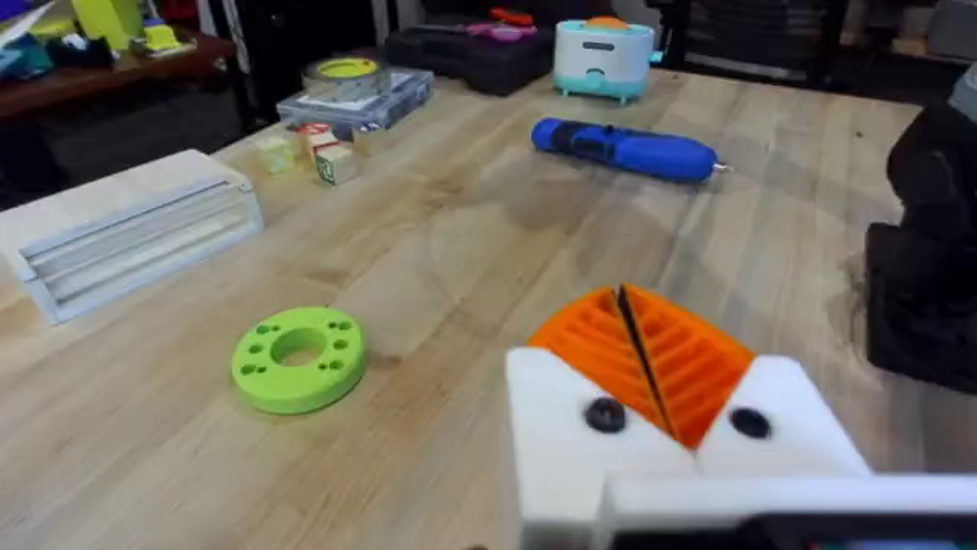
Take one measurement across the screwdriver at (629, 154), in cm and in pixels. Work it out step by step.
Real size ≈ 4.0 cm
Opposite edges: (627, 168), (633, 131)
Size in the image = √((633 - 627)² + (168 - 131)²) = 37 px
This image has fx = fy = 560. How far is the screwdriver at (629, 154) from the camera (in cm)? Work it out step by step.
Depth = focal length · real size / size in the image = 560 · 4.0 / 37 = 60.5 cm
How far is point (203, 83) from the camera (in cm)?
346.3
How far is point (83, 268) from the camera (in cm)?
45.1
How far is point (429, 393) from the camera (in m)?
0.372
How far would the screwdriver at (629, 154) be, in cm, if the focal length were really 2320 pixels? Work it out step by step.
Depth = focal length · real size / size in the image = 2320 · 4.0 / 37 = 250.8 cm
